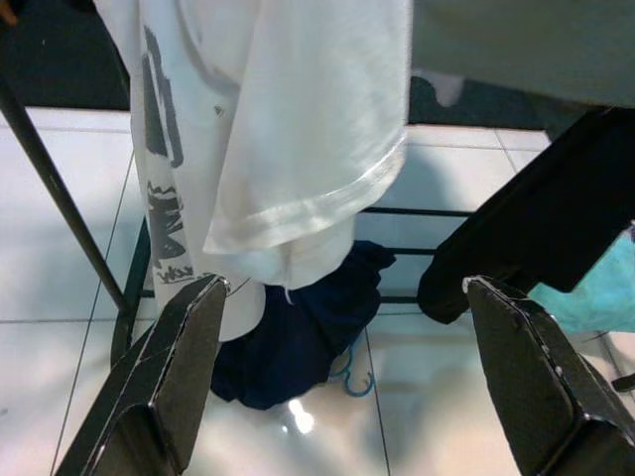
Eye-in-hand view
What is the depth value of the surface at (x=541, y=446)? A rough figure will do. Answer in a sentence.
The camera's distance to the surface at (x=541, y=446) comes out to 7 centimetres.

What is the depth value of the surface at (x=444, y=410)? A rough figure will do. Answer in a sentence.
The camera's distance to the surface at (x=444, y=410) comes out to 81 centimetres.

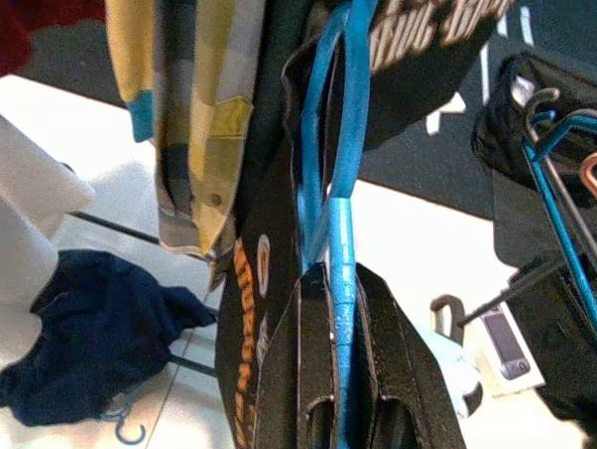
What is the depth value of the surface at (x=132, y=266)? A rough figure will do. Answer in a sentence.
The camera's distance to the surface at (x=132, y=266) comes out to 83 centimetres.

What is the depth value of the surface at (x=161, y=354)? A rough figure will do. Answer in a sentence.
The camera's distance to the surface at (x=161, y=354) comes out to 75 centimetres.

